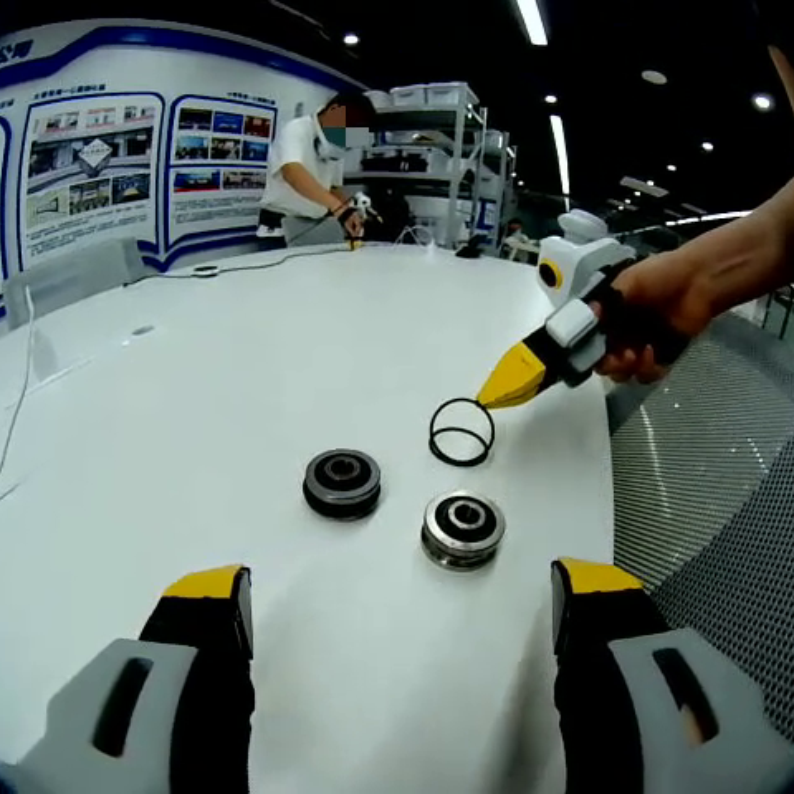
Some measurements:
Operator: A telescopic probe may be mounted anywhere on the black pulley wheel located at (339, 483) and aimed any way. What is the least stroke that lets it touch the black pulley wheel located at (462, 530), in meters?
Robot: 0.028 m
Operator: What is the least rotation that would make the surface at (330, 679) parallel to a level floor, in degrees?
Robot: 0°
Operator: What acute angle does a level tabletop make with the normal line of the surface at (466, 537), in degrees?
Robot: 76°
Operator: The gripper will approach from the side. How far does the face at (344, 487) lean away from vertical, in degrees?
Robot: 77°
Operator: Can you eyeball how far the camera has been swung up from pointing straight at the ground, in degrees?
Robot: 60°
